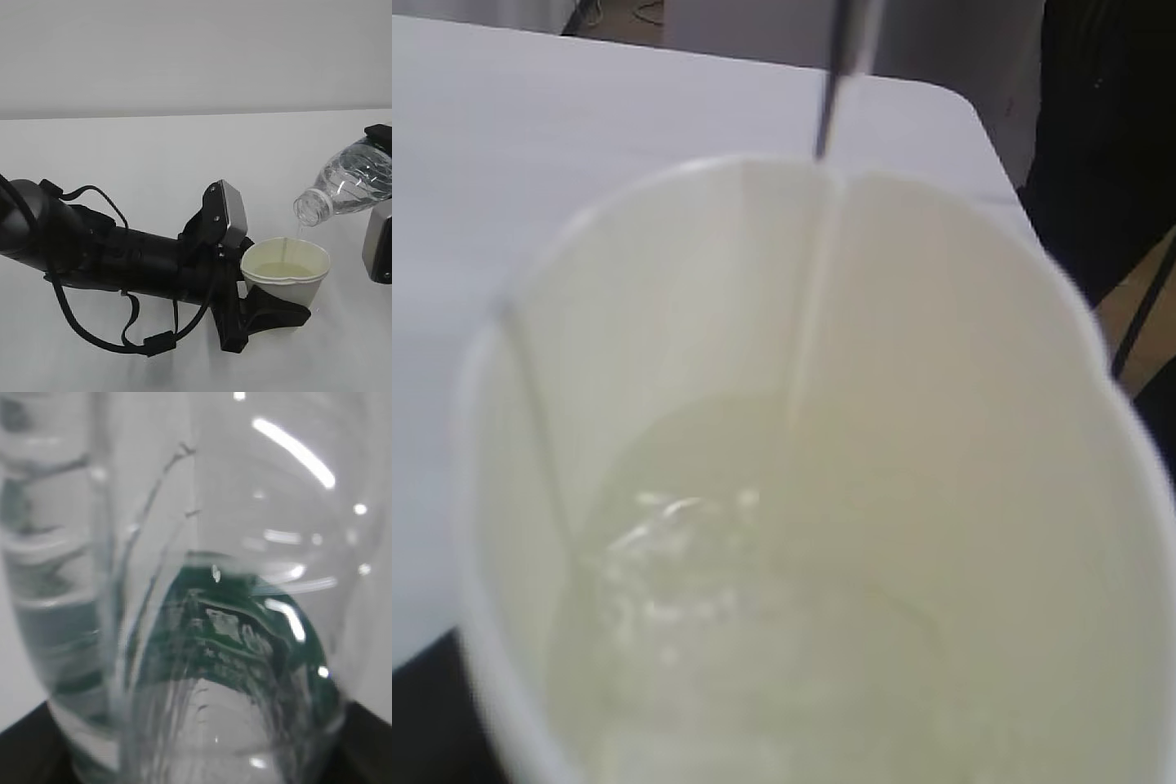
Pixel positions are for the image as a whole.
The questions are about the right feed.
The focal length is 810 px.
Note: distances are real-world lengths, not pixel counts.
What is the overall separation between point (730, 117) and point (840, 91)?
7.4 centimetres

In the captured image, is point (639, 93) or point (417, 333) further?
point (639, 93)

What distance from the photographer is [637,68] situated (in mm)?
407

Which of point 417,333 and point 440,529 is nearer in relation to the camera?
point 440,529

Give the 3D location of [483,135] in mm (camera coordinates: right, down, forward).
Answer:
(-125, -107, 332)

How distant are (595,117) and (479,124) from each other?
0.163ft

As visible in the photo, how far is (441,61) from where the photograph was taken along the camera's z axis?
1.247 ft

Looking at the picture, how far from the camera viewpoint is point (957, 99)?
431mm

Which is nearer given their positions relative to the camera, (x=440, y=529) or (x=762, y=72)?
(x=440, y=529)

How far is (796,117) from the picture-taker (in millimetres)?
388

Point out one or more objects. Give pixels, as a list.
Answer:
- water (728,658)

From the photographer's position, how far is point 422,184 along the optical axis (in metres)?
0.297

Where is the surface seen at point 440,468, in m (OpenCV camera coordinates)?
(-0.086, 0.019, 0.202)

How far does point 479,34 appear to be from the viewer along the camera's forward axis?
16.20 inches

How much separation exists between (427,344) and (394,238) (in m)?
0.059

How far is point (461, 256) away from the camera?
10.58 inches

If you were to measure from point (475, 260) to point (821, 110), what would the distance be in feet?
0.664

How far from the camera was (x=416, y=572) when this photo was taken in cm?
18.0
